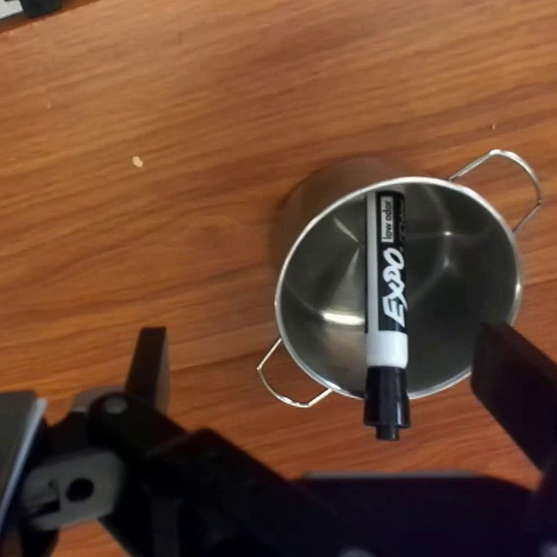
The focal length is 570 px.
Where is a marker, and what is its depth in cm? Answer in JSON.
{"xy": [384, 407], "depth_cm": 20.1}
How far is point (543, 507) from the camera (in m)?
0.076
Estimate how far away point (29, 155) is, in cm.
27.4
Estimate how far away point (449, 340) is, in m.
0.237
